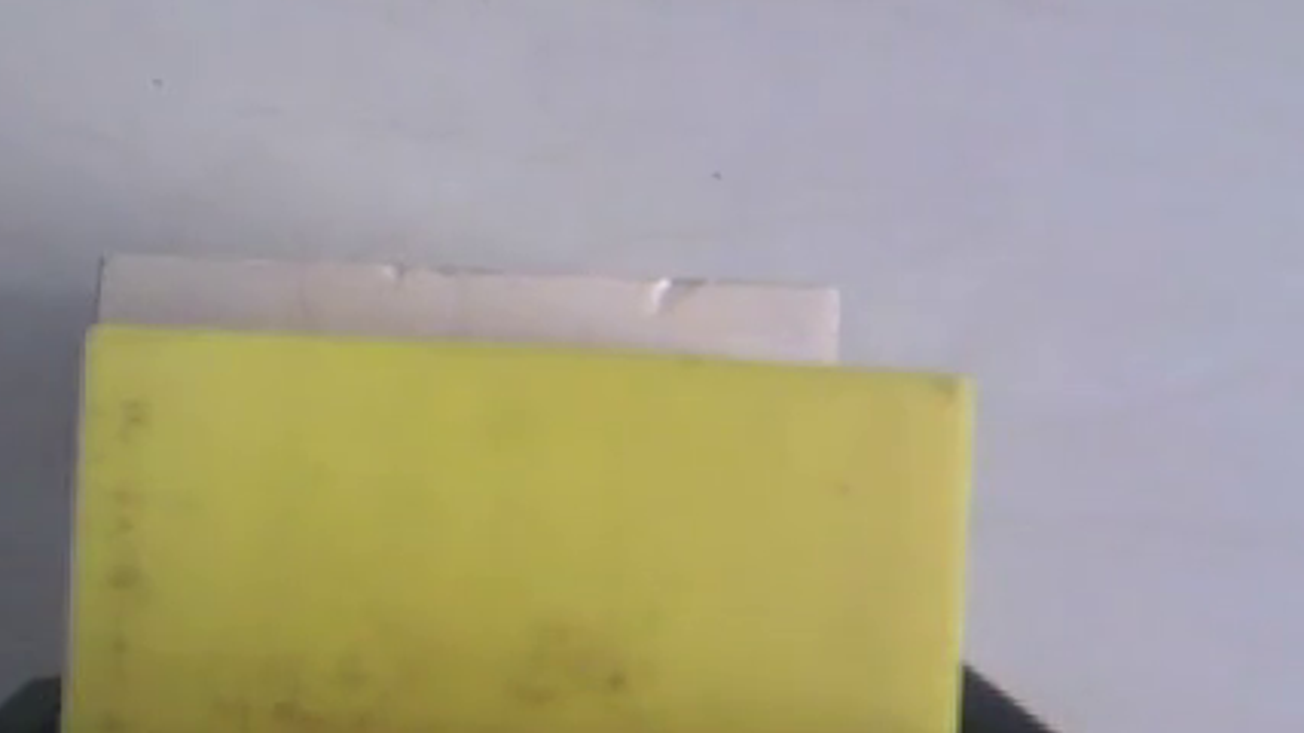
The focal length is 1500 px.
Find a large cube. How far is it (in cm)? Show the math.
Position in the image: (462, 309)
Edges: (102, 283), (837, 326)
Size in the image = sqrt((837 - 102)^2 + (326 - 283)^2) = 736 px
Real size: about 7.9 cm
Depth = focal length * real size / size in the image = 1500 * 7.9 / 736 = 16.1 cm
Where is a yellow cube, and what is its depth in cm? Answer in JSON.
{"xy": [508, 731], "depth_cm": 10.2}
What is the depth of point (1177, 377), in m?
0.237
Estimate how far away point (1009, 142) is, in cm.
23.8
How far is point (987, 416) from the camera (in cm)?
23.8
